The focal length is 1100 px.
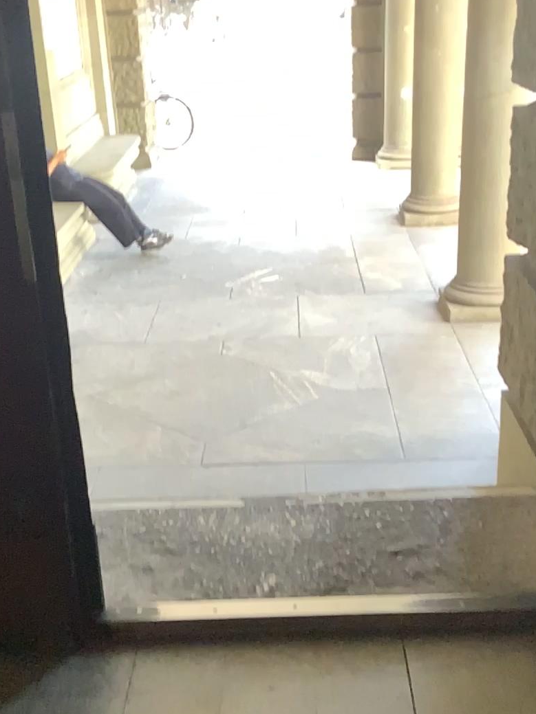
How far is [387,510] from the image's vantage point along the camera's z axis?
9.95ft

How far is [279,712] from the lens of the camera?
2.23 meters

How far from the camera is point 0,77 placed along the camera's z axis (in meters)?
2.03

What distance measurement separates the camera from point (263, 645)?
2.45 meters

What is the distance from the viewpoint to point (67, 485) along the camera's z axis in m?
2.32

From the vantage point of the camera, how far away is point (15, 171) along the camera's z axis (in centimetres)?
208

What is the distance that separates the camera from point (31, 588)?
2.35 m

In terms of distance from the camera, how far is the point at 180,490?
16.2 ft

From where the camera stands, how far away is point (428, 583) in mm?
2593
